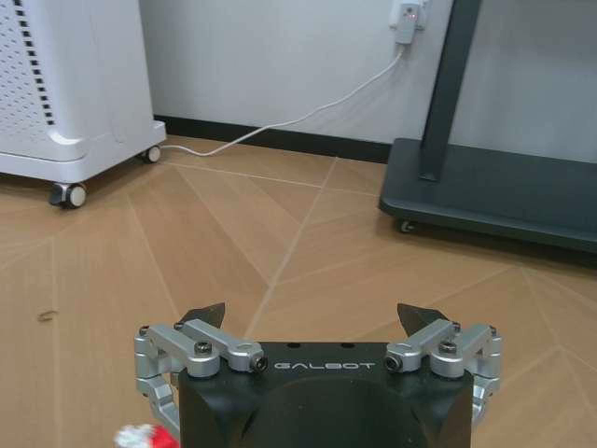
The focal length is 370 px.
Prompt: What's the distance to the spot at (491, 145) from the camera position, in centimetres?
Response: Around 96.0 centimetres.

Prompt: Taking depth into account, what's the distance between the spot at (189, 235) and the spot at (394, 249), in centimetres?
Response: I'd say 37.3 centimetres.

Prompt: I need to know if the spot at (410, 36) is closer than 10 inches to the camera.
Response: Nope.

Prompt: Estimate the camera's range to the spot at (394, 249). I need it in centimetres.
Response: Estimated at 66.1 centimetres.

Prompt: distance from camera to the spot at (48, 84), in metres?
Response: It's roughly 0.613 metres from the lens.

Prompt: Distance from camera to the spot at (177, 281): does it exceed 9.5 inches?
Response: Yep.

